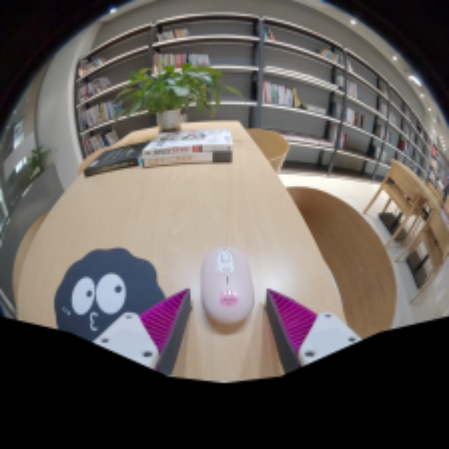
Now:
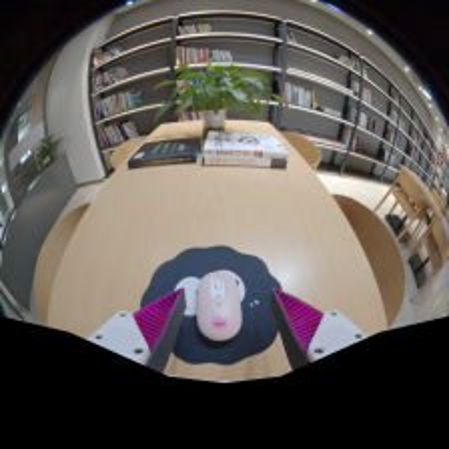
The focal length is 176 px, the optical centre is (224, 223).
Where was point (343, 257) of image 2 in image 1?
[282, 265]
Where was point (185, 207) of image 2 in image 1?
[109, 209]
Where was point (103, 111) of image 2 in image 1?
[87, 121]
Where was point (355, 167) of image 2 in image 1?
[345, 166]
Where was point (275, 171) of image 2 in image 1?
[218, 165]
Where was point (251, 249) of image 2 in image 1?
[150, 252]
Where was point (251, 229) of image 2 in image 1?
[159, 229]
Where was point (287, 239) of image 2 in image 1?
[198, 240]
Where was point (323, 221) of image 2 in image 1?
[261, 217]
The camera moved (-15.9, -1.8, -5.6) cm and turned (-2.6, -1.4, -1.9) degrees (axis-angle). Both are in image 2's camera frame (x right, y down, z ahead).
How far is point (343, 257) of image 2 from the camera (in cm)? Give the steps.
Same point in image 1: (282, 265)
Lens distortion: too large to triangulate
Estimated depth ~ 29.6 cm
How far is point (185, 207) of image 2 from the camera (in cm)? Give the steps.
Same point in image 1: (109, 209)
Lens distortion: too large to triangulate
Estimated depth ~ 38.7 cm
